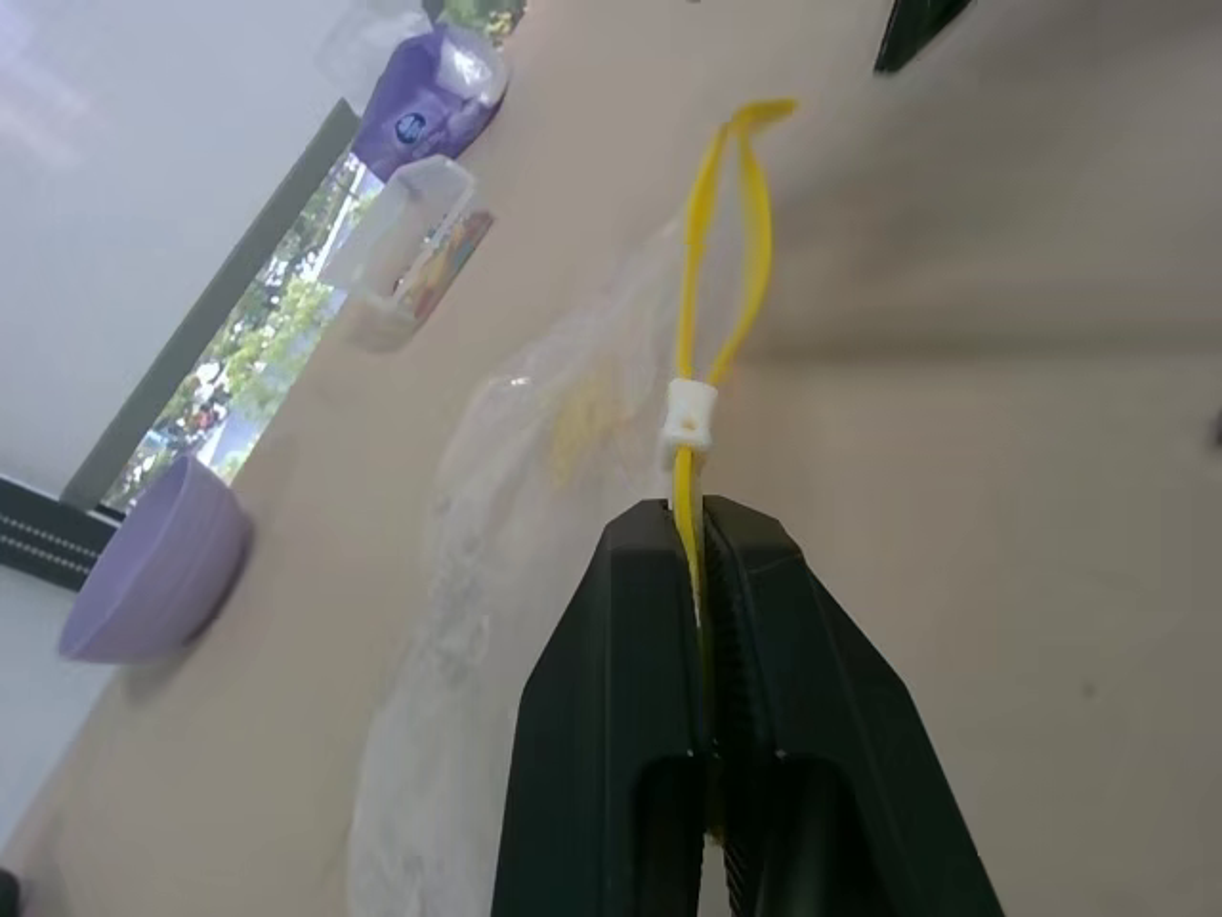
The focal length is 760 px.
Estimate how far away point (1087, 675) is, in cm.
10.8
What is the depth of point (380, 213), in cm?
47.1
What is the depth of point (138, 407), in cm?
70.5
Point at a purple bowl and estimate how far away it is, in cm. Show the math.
Position in the image: (167, 568)
Edge pixels: (107, 661), (224, 484)
Apparent size = √((224 − 107)² + (661 − 484)²) = 212 px
True size ≈ 10.9 cm
Distance = focal length × true size ÷ apparent size = 760 × 10.9 ÷ 212 = 39.1 cm
